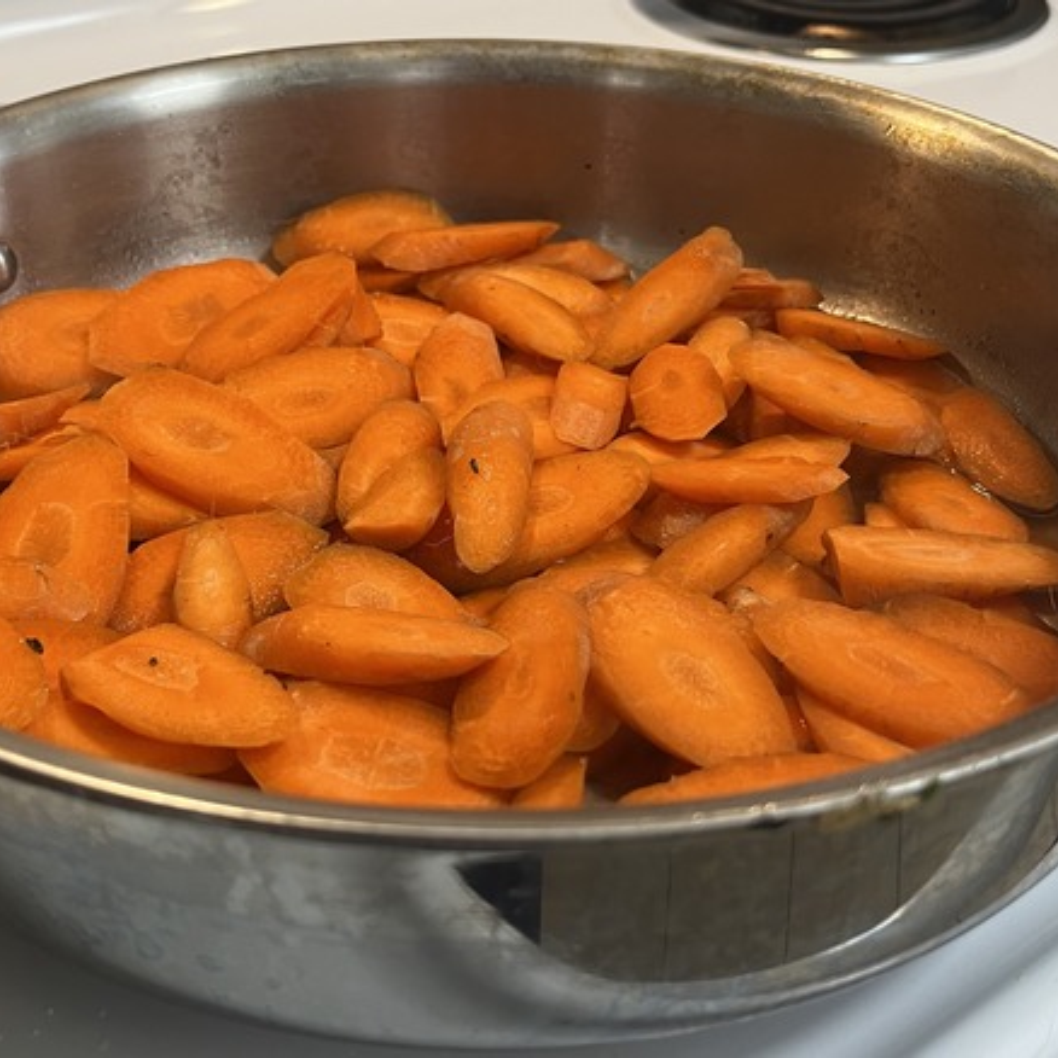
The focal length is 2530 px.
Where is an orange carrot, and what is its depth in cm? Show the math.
Location: (887, 672)
Edge pixels: (754, 621), (1010, 718)
Size in pixels = sqrt((1010 - 754)**2 + (718 - 621)**2) = 274 px
True size ~ 4.3 cm
Depth = focal length * true size / size in pixels = 2530 * 4.3 / 274 = 39.7 cm
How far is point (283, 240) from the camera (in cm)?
55.0
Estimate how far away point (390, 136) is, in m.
0.544
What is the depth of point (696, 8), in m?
0.696
